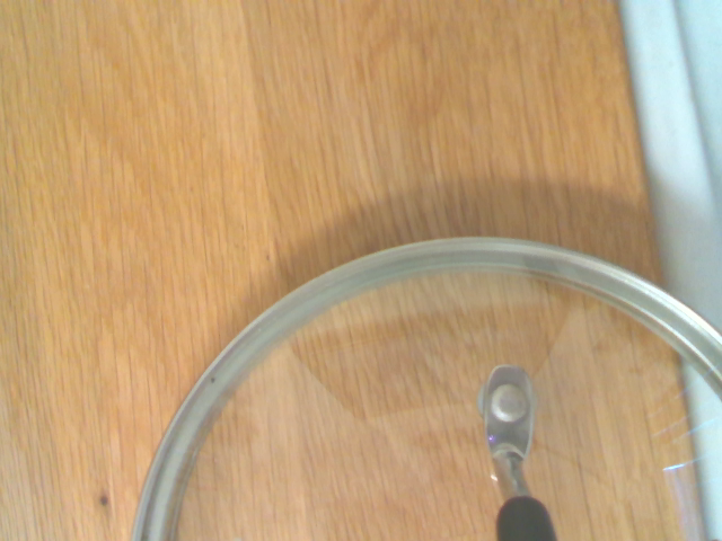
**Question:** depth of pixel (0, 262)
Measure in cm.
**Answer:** 17.3

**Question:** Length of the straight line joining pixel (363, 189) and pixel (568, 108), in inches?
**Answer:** 2.2

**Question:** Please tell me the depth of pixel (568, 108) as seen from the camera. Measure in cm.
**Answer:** 17.4

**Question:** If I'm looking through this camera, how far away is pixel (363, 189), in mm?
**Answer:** 174

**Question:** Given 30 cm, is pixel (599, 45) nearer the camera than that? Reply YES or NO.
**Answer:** YES

